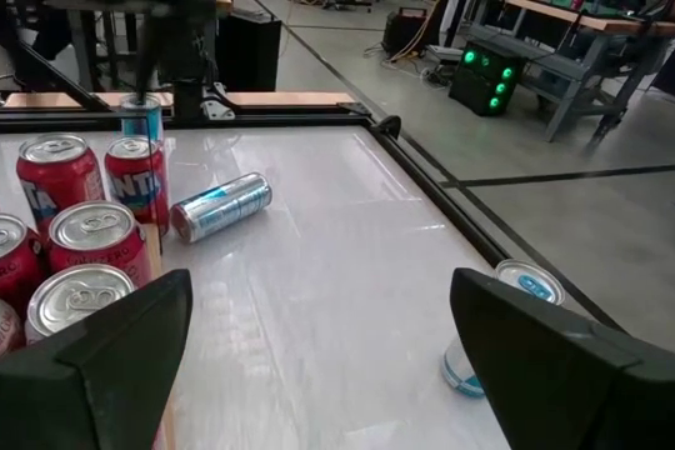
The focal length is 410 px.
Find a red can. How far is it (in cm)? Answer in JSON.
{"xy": [56, 163], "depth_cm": 33.7}
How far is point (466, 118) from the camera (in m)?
3.46
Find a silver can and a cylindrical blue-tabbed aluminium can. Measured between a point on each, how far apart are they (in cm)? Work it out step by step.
Silver can: pixel (213, 210), depth: about 50.2 cm
Cylindrical blue-tabbed aluminium can: pixel (138, 126), depth: about 51.8 cm
Offset in the image plane: about 14.6 cm
Depth offset = 51.8 - 50.2 = 1.6 cm
Distance = sqrt(offset in the image plane^2 + depth offset^2) = sqrt(14.6^2 + 1.6^2) = 14.7 cm
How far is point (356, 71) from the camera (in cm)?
414.3
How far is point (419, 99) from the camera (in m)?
3.70
